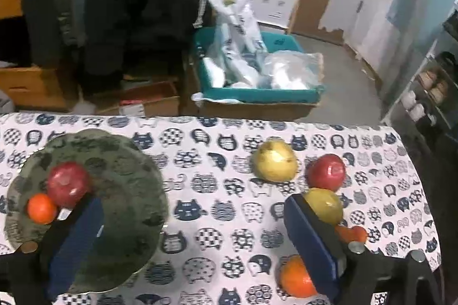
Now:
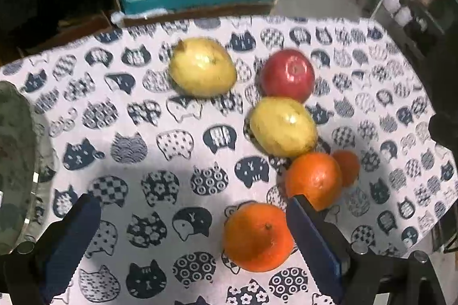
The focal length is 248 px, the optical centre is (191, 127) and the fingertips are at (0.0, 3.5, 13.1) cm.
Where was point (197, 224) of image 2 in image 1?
[263, 266]
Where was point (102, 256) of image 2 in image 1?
[202, 282]
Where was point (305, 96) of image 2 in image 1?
[337, 188]
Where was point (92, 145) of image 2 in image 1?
[199, 204]
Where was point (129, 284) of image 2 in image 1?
[220, 302]
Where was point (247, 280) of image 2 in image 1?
[291, 304]
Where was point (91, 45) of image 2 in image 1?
[194, 125]
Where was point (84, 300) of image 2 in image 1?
out of view
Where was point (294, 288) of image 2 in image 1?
out of view
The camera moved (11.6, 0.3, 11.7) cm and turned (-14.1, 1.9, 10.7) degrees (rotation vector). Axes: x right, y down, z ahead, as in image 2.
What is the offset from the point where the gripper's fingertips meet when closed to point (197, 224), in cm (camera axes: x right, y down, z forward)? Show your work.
Same point in image 1: (263, 266)
Lens distortion: too large to triangulate
Estimated depth ≈ 23.3 cm
Right of the camera ≈ 0.5 cm
Down from the camera ≈ 9.7 cm
Offset = (right, down, depth) − fingertips = (0.5, 9.7, 23.3) − (0.0, 3.5, 13.1) = (0.5, 6.2, 10.2) cm
Is that point where the fingertips would close? no
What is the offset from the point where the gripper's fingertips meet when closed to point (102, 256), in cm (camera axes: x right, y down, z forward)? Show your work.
Same point in image 1: (202, 282)
Lens distortion: too large to triangulate
Estimated depth ≈ 19.7 cm
Right of the camera ≈ -8.3 cm
Down from the camera ≈ 12.0 cm
Offset = (right, down, depth) − fingertips = (-8.3, 12.0, 19.7) − (0.0, 3.5, 13.1) = (-8.3, 8.5, 6.6) cm
Is that point where the fingertips would close? no
